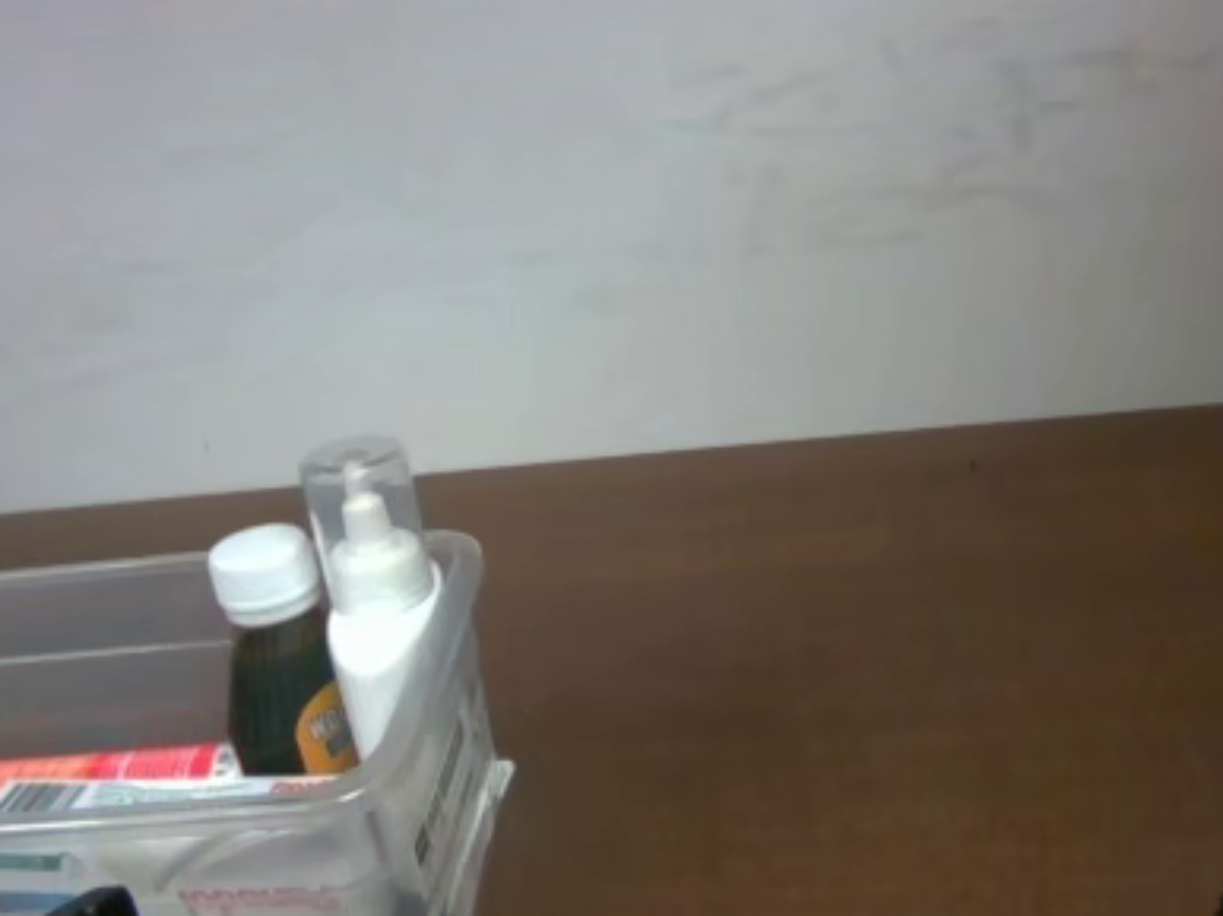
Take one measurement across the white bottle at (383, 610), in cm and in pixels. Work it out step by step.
True span ≈ 2.8 cm
Edge pixels: (335, 612), (433, 608)
Apparent span = √((433 - 335)² + (612 - 608)²) = 98 px
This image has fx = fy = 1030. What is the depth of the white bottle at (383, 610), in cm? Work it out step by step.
Depth = focal length × true span / apparent span = 1030 × 2.8 / 98 = 29.4 cm
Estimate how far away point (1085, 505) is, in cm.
50.6
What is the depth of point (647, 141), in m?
0.544
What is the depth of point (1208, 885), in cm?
30.0
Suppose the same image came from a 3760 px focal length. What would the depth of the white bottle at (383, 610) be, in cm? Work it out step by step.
Depth = focal length × true span / apparent span = 3760 × 2.8 / 98 = 107.4 cm
